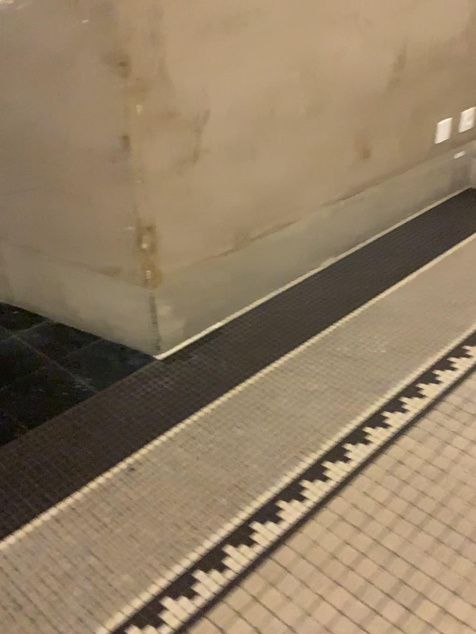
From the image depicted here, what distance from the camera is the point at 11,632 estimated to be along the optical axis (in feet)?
4.07

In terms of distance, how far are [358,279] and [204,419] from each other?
0.84 m

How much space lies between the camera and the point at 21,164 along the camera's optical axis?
1.87 m

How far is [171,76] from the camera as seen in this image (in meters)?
1.64

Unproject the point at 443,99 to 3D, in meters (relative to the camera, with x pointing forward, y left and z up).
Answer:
(2.62, -0.78, 0.83)

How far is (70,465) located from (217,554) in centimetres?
42

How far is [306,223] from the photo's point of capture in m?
2.26

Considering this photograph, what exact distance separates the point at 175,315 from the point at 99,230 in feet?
1.04

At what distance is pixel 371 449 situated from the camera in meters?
1.61

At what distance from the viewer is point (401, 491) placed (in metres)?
1.50

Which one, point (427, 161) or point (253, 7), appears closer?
point (253, 7)

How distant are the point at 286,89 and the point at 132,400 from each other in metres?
0.96

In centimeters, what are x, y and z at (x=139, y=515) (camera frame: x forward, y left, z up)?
(147, 21, -42)

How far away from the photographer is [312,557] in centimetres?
137

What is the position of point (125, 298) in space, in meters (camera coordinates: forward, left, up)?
(1.90, 0.30, 0.05)

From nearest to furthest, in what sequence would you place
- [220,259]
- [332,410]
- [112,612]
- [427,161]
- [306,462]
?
[112,612], [306,462], [332,410], [220,259], [427,161]

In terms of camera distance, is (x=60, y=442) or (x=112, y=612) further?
(x=60, y=442)

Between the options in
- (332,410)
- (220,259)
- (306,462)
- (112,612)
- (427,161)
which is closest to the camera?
(112,612)

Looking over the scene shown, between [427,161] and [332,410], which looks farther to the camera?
[427,161]

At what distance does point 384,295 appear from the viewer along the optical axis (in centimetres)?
220

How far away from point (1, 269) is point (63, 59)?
74 centimetres

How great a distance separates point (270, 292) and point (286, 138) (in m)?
0.49

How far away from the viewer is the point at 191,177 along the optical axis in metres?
1.82
